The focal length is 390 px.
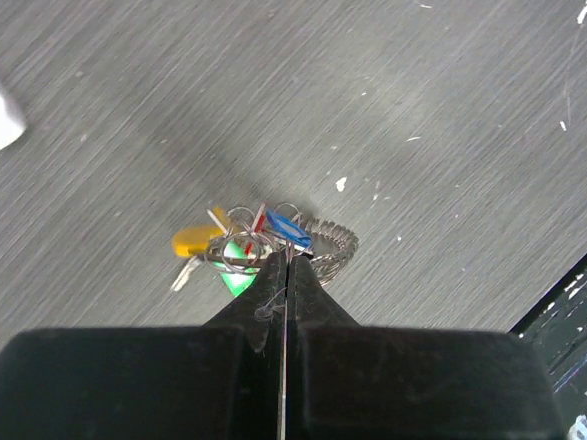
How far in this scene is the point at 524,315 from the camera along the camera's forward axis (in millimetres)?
326

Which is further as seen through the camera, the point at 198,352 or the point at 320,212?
the point at 320,212

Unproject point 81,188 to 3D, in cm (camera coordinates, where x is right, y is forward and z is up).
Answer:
(-14.8, 26.9, 2.2)

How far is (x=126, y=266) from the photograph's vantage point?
0.28m

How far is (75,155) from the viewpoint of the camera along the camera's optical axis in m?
0.27

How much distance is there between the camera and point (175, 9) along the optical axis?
0.26m

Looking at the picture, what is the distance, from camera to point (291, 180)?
286 millimetres

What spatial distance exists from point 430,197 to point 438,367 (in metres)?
0.28

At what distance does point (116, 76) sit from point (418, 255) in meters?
0.26

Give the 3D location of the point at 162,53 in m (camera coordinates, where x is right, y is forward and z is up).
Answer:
(-0.089, 0.263, 0.113)

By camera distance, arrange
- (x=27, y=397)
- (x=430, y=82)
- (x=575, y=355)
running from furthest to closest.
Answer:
1. (x=575, y=355)
2. (x=430, y=82)
3. (x=27, y=397)

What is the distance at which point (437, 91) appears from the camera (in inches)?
11.43

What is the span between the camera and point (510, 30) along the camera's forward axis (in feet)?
0.95

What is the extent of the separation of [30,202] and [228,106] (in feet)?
0.50

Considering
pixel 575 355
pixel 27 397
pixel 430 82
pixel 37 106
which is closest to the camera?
pixel 27 397

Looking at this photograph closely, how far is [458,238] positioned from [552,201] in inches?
3.33

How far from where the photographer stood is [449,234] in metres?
0.31

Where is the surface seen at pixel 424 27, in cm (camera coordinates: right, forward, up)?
(9.5, 28.3, 14.0)

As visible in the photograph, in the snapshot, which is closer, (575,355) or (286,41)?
(286,41)

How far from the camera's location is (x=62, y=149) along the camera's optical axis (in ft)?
0.87

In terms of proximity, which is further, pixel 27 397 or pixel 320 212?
pixel 320 212

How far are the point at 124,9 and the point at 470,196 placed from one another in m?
0.28

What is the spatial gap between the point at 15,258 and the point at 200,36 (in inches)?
7.93
